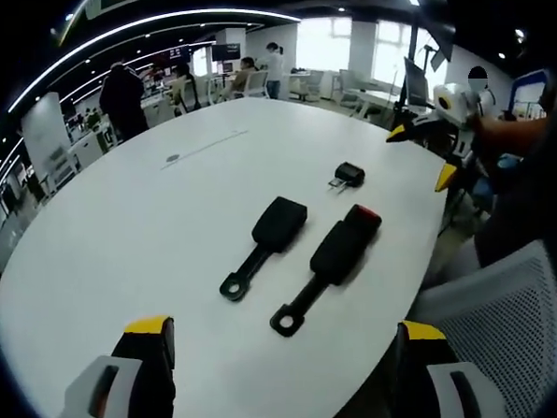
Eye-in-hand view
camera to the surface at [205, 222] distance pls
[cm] roughly 29.1 centimetres
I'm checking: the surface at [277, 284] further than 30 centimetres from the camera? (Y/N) N
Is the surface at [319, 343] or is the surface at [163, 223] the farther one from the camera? the surface at [163, 223]
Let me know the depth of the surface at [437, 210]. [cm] roughly 30.3 centimetres
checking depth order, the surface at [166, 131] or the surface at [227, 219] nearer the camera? the surface at [227, 219]
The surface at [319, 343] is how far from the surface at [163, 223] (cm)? roughly 29.0 centimetres
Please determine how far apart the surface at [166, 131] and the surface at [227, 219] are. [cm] roughly 61.3 centimetres
